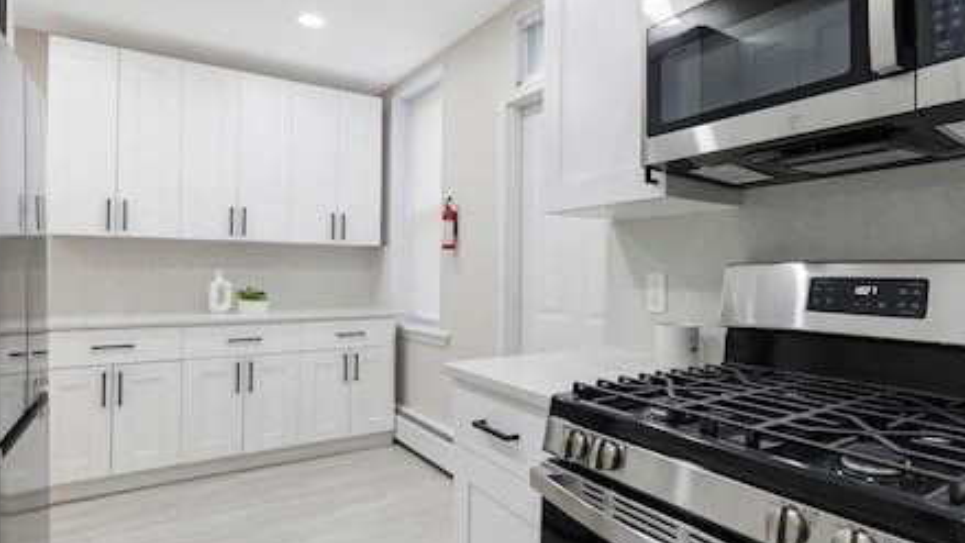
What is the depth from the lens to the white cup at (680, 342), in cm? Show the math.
Edges: (675, 322), (675, 368)
Physical span across the line of sight ≈ 13.4 cm
Span in the image = 368 - 322 = 46 px
Focal length ≈ 600 px
Depth = focal length · physical span / span in the image = 600 · 13.4 / 46 = 174.8 cm
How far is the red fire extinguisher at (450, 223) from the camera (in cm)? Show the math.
Edges: (449, 196), (449, 250)
Physical span across the line of sight ≈ 33.4 cm
Span in the image = 250 - 196 = 54 px
Depth = focal length · physical span / span in the image = 600 · 33.4 / 54 = 371.1 cm
